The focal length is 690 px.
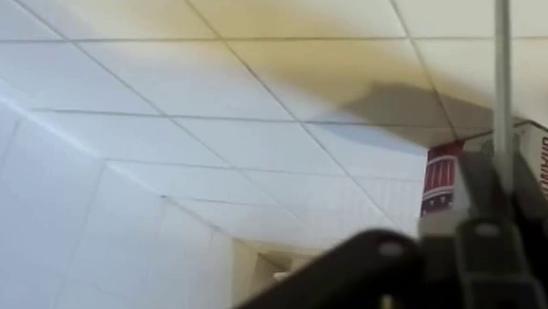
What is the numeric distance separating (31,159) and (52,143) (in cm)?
2.8

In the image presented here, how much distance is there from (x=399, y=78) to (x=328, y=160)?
0.569ft

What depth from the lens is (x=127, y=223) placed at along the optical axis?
749mm

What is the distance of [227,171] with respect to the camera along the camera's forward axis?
65.3cm

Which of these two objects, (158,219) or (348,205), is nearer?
(348,205)

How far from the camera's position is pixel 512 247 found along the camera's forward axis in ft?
0.38

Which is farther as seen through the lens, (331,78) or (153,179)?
(153,179)

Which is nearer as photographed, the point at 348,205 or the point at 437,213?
the point at 437,213

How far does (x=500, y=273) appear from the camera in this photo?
105mm

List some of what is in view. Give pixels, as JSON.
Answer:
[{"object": "spoon", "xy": [503, 0]}]

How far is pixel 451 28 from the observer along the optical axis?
0.33 meters

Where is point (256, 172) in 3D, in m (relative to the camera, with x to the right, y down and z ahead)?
(-0.015, 0.016, 0.633)

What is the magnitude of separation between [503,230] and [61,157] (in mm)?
589

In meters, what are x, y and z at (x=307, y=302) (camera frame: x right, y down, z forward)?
(0.005, 0.022, 0.106)

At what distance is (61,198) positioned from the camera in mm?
667

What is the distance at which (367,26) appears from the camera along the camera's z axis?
1.148ft

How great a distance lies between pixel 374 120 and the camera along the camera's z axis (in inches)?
18.07

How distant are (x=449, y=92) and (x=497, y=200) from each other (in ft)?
0.88
